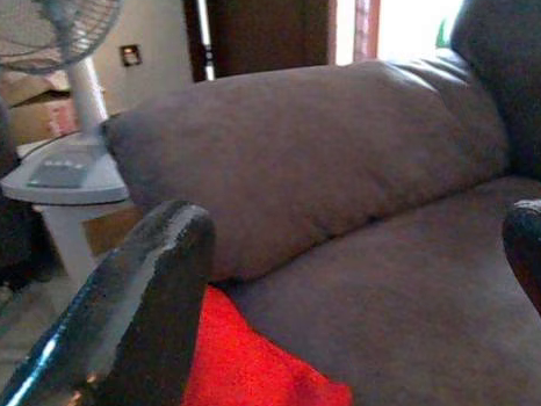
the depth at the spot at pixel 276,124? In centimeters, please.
51.5
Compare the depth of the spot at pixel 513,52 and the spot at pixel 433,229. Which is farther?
spot at pixel 513,52
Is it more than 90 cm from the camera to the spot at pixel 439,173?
No.
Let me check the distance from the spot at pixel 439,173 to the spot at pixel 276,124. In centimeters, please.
22.5
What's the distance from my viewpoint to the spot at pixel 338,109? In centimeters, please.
55.4
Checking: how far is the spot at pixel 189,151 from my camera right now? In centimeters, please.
47.6
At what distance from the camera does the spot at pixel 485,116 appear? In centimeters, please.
65.5
